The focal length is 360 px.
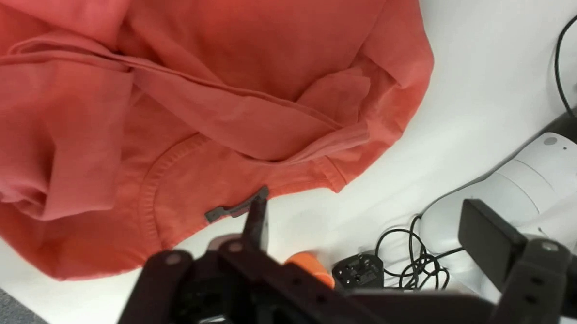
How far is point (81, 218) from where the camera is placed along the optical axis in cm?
29.7

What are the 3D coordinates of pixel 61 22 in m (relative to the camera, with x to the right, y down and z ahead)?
(-0.119, -0.073, 0.189)

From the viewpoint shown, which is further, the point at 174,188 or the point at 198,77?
the point at 174,188

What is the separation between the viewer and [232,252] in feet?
0.367

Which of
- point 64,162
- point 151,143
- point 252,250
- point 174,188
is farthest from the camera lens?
point 174,188

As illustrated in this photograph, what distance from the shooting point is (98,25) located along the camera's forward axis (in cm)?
19.4

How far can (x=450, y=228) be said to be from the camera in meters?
0.421

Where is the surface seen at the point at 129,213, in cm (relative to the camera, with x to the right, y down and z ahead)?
(-13.9, 4.5, 31.2)

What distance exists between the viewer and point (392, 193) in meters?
0.427

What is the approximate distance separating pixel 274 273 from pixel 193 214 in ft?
0.849

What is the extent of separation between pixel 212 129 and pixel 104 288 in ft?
0.757

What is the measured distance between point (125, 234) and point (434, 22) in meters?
0.334

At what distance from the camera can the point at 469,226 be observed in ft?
0.488

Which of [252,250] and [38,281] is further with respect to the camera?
[38,281]

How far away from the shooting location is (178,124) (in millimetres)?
284

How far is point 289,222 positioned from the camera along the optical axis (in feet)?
1.300

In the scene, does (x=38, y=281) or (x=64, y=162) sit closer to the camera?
(x=64, y=162)

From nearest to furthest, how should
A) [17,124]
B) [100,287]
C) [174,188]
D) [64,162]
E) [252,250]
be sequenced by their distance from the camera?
[252,250] → [17,124] → [64,162] → [174,188] → [100,287]

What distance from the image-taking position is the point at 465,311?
0.088 meters

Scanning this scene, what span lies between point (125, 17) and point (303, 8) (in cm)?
11.0

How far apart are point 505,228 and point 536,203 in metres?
0.354

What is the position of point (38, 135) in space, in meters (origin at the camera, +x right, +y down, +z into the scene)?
(-0.134, -0.014, 0.193)

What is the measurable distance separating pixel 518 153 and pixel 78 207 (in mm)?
495
